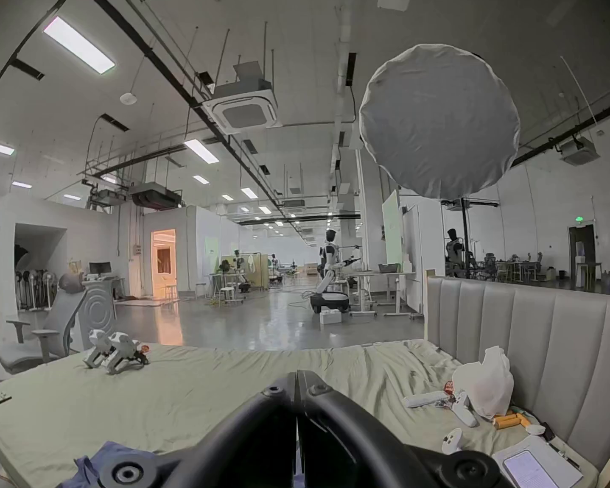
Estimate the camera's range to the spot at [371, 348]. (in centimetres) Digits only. 112.0
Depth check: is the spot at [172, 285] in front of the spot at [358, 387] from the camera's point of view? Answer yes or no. no
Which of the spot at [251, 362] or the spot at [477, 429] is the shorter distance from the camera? spot at [477, 429]
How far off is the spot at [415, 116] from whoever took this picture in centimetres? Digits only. 102.3
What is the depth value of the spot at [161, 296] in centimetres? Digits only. 652.6
